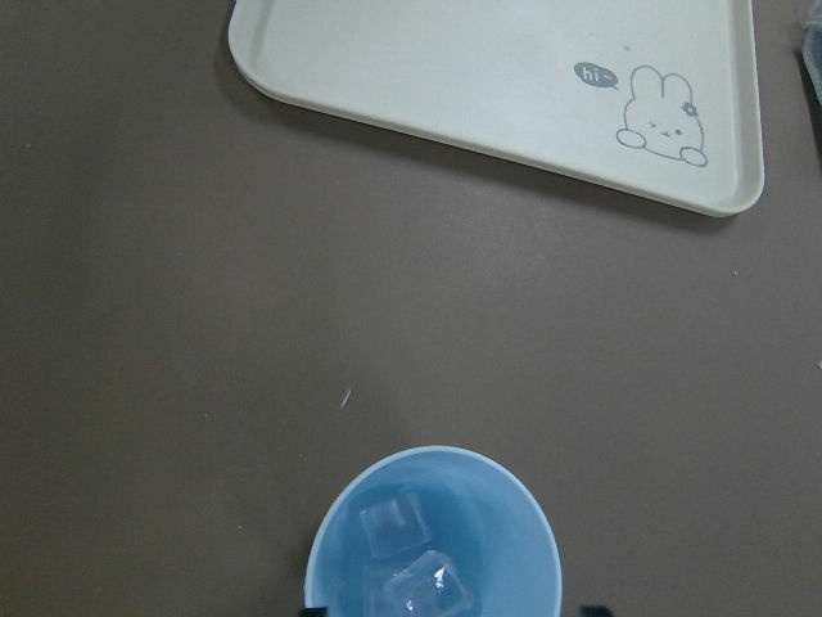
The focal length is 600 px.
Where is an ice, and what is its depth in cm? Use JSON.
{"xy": [394, 526], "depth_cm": 24.4}
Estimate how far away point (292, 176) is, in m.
0.292
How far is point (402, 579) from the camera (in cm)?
24.0
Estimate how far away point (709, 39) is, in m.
0.388
